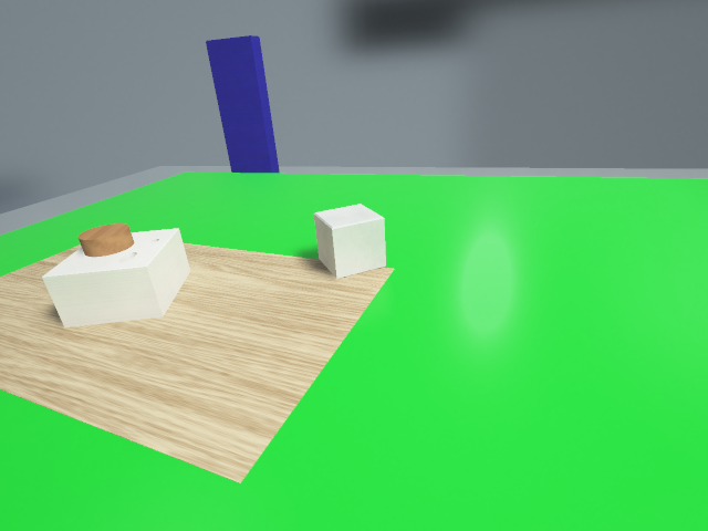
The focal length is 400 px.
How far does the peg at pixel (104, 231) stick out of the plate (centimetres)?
1.4 cm.

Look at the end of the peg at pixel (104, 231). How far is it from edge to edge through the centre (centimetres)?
3.5 cm.

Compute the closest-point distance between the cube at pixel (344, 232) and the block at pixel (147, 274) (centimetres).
11.7 cm.

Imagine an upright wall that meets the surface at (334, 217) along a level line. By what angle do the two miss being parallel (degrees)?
90 degrees.

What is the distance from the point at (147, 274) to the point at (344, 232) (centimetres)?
14.5 cm.

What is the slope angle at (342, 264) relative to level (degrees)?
90 degrees.

